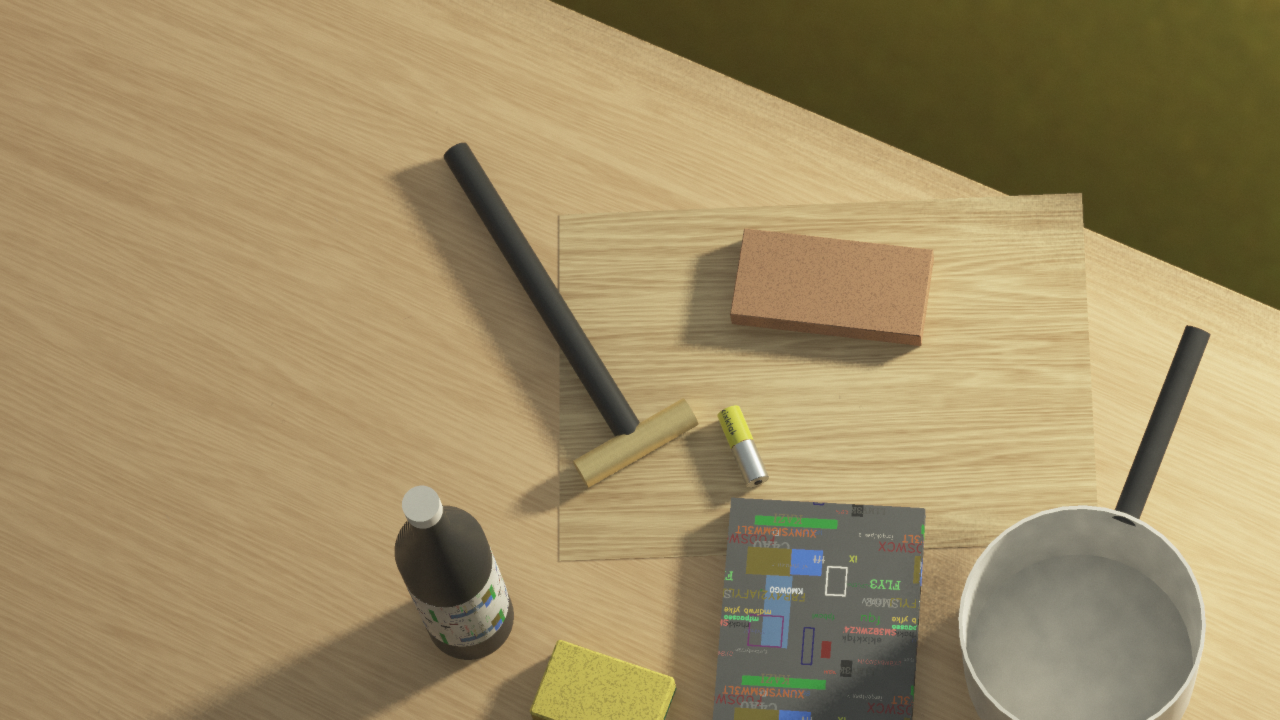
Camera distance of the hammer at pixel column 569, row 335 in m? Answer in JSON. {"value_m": 3.46}
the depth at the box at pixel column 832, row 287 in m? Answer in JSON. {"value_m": 3.45}
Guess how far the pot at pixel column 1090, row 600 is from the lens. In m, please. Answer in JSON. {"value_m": 3.35}
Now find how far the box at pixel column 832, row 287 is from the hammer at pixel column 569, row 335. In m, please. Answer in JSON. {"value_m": 0.23}
